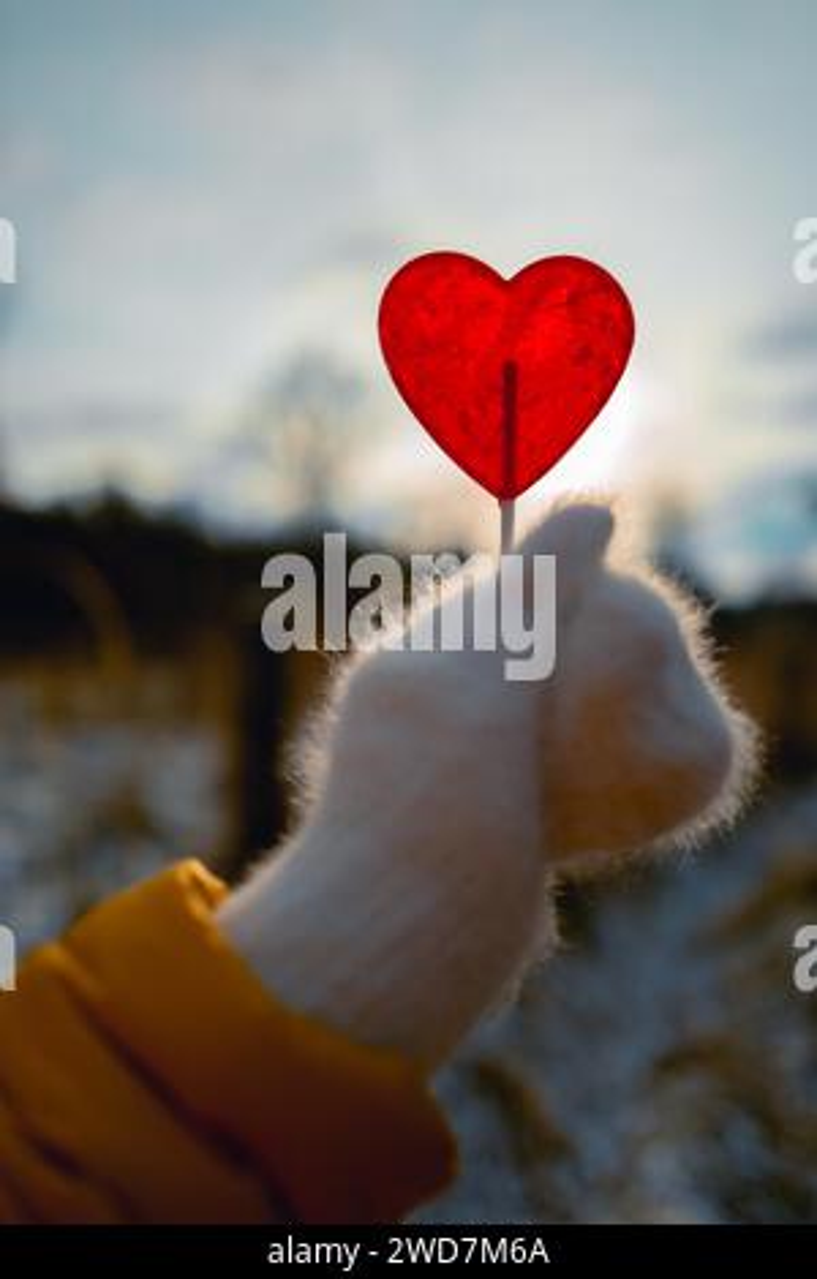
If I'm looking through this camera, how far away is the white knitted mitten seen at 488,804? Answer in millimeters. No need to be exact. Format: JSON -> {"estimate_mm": 492}
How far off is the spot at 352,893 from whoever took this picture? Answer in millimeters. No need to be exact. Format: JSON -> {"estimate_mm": 488}
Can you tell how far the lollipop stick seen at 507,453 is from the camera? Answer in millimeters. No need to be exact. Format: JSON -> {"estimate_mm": 548}
